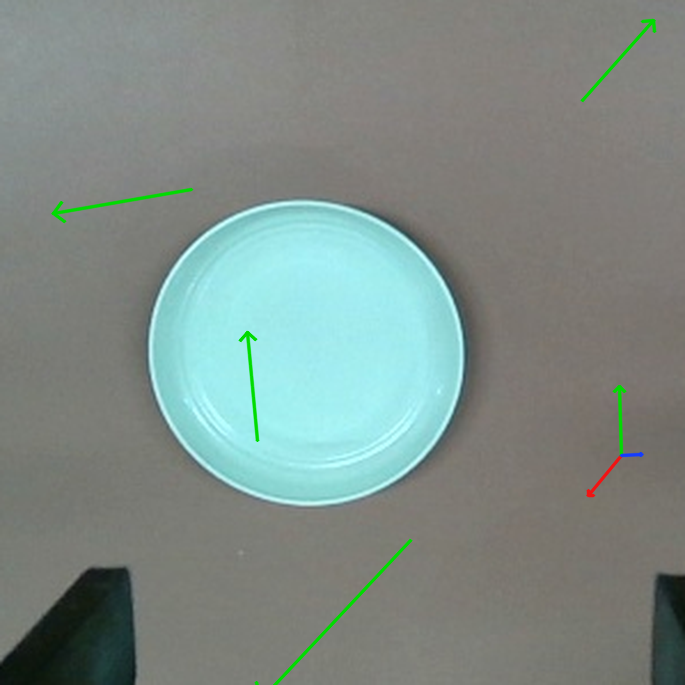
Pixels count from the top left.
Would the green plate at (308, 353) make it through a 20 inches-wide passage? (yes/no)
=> yes
